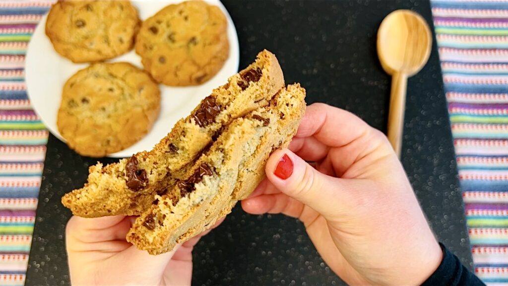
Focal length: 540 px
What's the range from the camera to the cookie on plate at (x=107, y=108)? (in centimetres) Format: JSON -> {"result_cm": 53.0}
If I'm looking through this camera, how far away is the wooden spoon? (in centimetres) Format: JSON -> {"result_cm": 55.5}
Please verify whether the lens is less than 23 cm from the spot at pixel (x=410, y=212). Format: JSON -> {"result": false}
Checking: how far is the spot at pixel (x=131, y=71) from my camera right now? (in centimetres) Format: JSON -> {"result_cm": 55.0}
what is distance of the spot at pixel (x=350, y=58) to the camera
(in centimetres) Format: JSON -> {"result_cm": 58.1}
